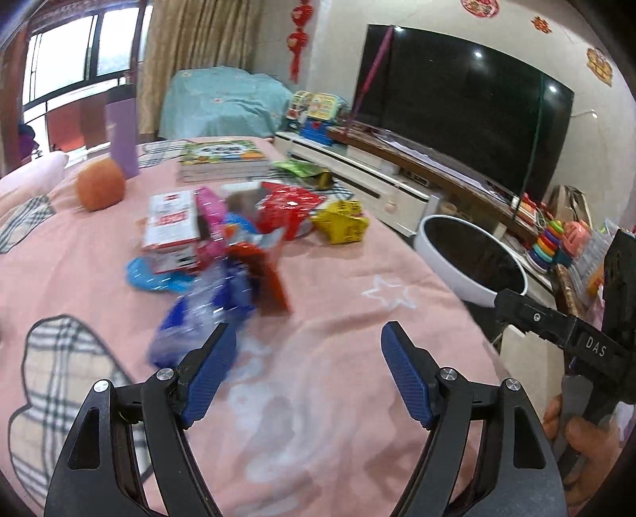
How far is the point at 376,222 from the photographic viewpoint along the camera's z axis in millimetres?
353

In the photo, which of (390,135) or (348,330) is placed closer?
(348,330)

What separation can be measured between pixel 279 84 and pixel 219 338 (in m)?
2.038

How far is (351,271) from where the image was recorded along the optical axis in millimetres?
265

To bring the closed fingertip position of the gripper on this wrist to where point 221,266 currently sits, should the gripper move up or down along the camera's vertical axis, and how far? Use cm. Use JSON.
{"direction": "up", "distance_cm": 3.1}

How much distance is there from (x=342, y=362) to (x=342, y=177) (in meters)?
1.300

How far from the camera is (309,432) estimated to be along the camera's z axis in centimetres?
13.1

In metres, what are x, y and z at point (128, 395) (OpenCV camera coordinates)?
(-0.062, 0.047, 0.060)

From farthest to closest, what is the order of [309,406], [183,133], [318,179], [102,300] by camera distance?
[183,133], [318,179], [102,300], [309,406]

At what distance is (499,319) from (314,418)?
0.148m

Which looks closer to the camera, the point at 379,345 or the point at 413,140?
the point at 379,345

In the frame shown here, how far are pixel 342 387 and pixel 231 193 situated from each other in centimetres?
23.1

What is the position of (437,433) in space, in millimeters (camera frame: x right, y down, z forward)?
(36, 47, 47)

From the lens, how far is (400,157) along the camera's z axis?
106.9 cm

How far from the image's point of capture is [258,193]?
276 millimetres

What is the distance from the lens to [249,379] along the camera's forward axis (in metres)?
0.155

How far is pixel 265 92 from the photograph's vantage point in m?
1.471

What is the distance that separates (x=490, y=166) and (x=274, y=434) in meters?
1.334

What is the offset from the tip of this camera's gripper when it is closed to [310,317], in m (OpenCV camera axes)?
(0.004, 0.013, 0.077)

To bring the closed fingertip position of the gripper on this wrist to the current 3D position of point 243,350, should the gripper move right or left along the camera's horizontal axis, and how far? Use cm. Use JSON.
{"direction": "left", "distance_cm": 4.7}

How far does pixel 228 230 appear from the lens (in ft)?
0.638

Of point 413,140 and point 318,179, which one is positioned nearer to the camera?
point 318,179

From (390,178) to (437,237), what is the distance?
0.862m

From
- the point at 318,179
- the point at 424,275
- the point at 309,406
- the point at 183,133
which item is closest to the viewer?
the point at 309,406

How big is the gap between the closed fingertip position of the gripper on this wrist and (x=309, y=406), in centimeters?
6.5

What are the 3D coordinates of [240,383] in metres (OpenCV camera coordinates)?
(-0.045, 0.085, 0.151)

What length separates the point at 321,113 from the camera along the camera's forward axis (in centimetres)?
140.1
